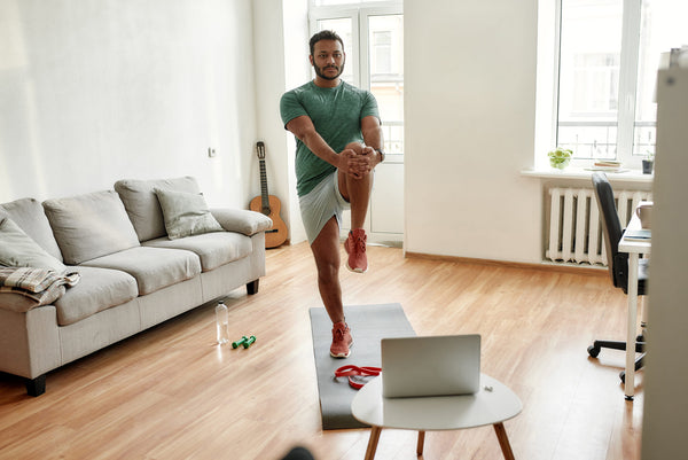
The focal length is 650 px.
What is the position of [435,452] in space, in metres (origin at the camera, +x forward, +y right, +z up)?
(2.48, 0.35, -0.85)

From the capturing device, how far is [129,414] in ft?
9.43

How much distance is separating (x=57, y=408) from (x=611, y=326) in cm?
303

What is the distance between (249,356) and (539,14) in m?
3.32

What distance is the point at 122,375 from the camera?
10.8 feet

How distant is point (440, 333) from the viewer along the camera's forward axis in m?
3.80

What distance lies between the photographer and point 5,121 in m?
3.82

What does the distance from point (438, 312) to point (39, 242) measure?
2.43 m

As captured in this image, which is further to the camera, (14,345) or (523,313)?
(523,313)

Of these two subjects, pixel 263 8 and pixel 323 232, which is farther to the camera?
pixel 263 8

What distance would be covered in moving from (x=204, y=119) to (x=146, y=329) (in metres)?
2.16

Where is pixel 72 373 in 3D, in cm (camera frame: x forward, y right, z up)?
(335, -140, -74)

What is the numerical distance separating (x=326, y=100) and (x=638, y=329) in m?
2.20

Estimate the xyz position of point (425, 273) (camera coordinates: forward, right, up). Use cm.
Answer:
(516, 65, -35)

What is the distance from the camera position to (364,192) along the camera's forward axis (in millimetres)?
3020

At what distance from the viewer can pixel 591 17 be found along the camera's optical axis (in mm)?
4996

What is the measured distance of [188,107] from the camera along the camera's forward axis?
5270 mm

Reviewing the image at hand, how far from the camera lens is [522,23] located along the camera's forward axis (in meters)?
4.91

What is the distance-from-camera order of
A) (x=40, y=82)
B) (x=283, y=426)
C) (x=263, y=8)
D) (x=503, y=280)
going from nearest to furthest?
(x=283, y=426) < (x=40, y=82) < (x=503, y=280) < (x=263, y=8)

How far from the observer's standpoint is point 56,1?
13.5ft

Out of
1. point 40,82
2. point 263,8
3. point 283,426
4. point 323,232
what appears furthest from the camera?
point 263,8

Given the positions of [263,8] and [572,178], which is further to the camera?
[263,8]

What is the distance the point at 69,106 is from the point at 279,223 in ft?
7.78
